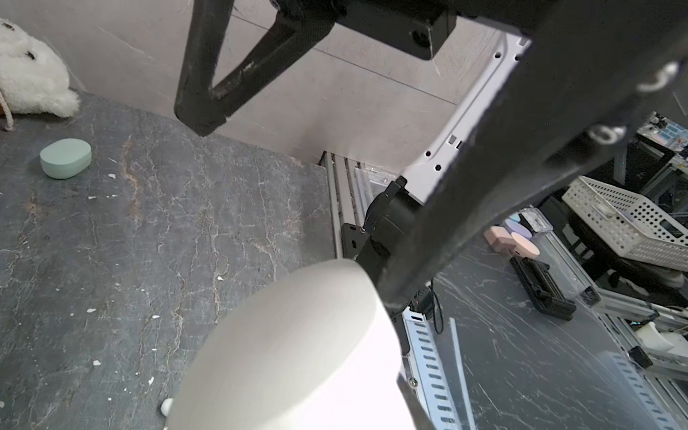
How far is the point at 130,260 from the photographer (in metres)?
0.348

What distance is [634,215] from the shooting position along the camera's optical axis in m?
1.267

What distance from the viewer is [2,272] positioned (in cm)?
28.3

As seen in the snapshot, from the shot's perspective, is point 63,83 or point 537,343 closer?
point 63,83

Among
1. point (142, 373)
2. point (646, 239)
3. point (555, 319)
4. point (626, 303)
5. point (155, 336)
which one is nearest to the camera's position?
point (142, 373)

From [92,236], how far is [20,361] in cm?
13.5

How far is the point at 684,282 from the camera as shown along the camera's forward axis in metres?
1.099

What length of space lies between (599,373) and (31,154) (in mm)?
848

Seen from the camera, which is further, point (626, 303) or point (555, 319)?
point (626, 303)

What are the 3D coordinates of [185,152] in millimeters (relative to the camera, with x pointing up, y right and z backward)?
(96, -259, -520)

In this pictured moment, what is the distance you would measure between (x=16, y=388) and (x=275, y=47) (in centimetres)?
31.0

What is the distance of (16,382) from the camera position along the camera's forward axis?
0.781 ft

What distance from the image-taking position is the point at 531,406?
44.4 cm

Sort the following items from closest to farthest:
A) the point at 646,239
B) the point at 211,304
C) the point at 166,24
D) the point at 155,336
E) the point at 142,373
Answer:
the point at 142,373 → the point at 155,336 → the point at 211,304 → the point at 166,24 → the point at 646,239

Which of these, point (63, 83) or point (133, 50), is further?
point (133, 50)

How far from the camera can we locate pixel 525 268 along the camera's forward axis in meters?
0.652

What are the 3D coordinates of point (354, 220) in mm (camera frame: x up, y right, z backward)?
(-8, 14, -573)

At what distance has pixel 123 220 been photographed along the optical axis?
380 millimetres

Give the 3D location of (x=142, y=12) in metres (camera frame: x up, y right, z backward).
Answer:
(0.313, -0.333, -0.514)

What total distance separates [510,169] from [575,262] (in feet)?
2.913

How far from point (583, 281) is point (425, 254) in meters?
0.835

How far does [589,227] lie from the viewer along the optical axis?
3.573 feet

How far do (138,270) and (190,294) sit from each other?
0.061 meters
